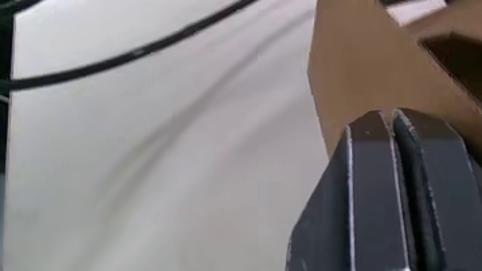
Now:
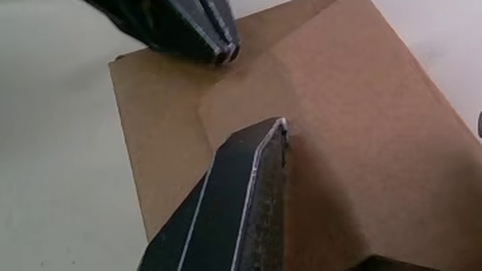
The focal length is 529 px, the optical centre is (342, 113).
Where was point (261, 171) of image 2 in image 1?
on the gripper
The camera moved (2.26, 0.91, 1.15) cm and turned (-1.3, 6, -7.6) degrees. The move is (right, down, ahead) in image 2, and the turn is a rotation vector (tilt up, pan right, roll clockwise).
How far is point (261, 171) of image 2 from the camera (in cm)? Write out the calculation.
Same point in image 1: it moves with the camera, so can't triangulate
Depth ≈ 7.4 cm
